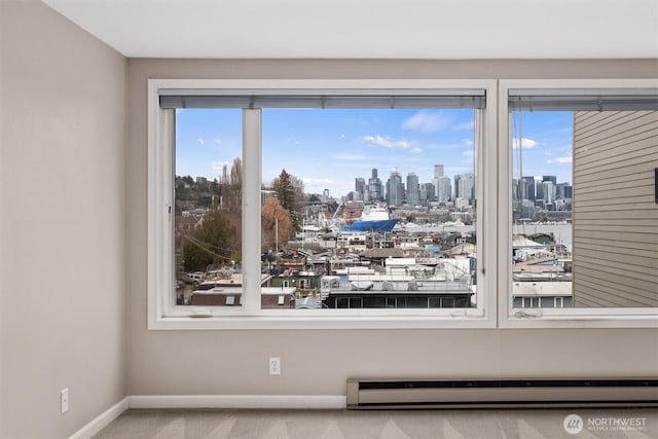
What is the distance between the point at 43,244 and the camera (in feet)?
7.97

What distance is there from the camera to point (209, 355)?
3.31m

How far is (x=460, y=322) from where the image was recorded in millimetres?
3293

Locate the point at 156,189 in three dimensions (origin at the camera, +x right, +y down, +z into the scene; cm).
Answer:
(-124, -21, 333)

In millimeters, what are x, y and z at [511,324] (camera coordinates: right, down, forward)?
(1299, 746, 3293)

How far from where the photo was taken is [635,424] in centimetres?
302

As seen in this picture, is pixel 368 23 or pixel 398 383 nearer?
pixel 368 23

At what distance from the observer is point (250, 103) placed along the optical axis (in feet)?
11.0

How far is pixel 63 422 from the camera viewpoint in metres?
2.60

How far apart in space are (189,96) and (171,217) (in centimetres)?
90

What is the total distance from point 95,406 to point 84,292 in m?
0.75

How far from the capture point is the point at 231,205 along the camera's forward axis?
3.46 m

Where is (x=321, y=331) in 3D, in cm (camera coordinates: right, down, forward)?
(-6, 80, 331)

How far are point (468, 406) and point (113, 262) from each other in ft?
8.64

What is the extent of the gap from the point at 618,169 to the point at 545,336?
4.51 feet

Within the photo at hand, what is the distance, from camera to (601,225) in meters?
3.50

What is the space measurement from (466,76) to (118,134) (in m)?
2.47

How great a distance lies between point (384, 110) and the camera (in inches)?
137

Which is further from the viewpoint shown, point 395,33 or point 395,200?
point 395,200

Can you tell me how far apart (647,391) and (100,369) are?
3714 millimetres

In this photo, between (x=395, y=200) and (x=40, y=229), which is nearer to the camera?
(x=40, y=229)
